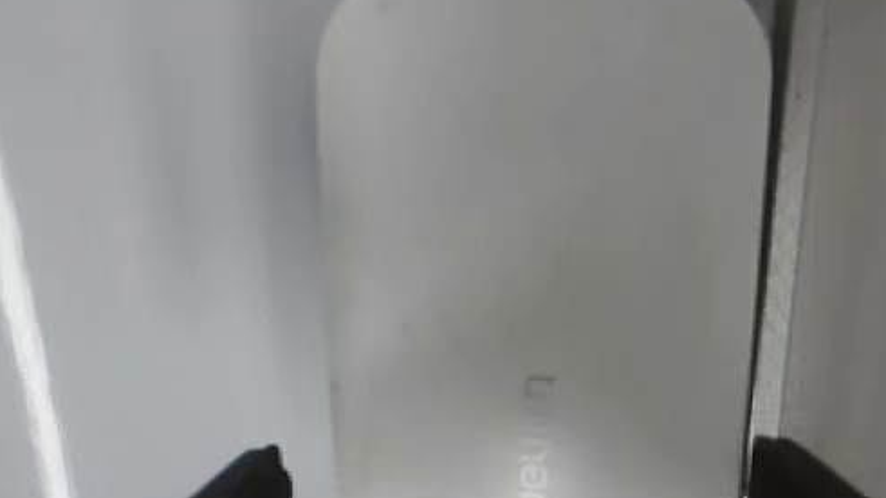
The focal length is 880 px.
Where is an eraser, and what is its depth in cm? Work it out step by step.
Location: (545, 354)
Edges: (331, 344), (751, 344)
Apparent size = 751 − 331 = 420 px
Physical size ≈ 6.1 cm
Depth = focal length × physical size / apparent size = 880 × 6.1 / 420 = 12.8 cm
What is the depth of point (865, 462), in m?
0.17
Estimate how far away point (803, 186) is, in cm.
15.5
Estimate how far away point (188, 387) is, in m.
0.16
